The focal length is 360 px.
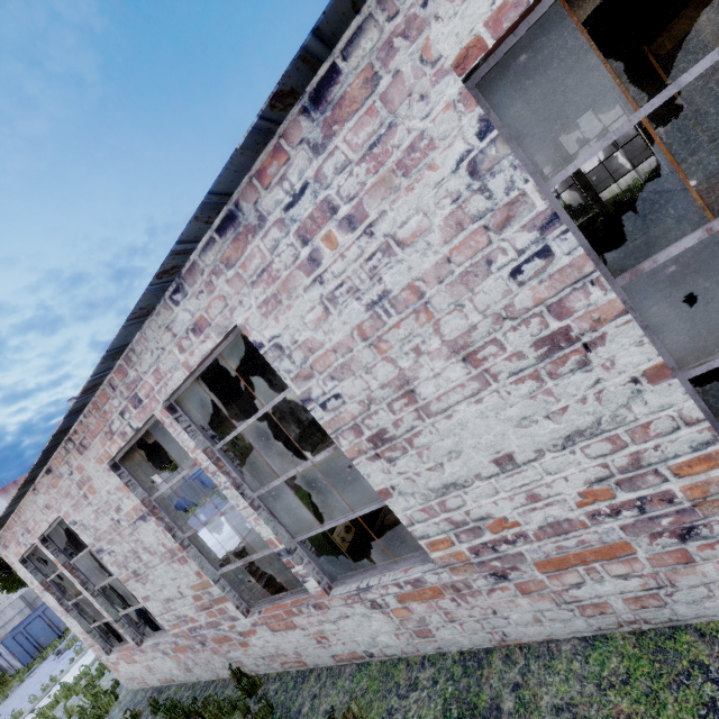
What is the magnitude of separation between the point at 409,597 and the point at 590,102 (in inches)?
562

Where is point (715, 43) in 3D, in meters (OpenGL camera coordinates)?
(7.77, 6.91, -7.86)

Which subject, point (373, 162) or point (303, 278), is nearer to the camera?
point (373, 162)

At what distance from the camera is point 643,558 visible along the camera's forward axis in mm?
2836

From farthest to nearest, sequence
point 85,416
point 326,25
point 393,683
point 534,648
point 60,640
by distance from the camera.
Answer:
point 60,640 → point 85,416 → point 393,683 → point 534,648 → point 326,25

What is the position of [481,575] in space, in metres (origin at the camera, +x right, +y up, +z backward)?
(1.19, -2.11, -3.50)

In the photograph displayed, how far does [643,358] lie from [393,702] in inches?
176

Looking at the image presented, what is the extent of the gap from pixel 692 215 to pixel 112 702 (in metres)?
19.0

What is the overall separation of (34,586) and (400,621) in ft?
32.6

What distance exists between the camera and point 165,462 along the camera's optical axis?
12.5 m

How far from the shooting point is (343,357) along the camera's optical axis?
314 centimetres

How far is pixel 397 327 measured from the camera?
9.35ft

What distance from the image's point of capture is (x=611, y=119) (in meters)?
18.4

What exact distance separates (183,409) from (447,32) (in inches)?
172

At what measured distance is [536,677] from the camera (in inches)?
130

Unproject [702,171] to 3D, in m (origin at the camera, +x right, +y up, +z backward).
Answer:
(10.25, 5.62, -10.73)

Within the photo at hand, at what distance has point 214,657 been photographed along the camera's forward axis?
21.4 feet

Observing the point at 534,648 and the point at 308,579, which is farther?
the point at 308,579

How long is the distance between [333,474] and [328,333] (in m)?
3.52

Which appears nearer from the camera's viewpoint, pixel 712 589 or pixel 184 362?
pixel 712 589

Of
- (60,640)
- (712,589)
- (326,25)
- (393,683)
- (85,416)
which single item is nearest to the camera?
(326,25)

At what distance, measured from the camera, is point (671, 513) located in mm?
2625

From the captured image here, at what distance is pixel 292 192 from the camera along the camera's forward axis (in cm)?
274
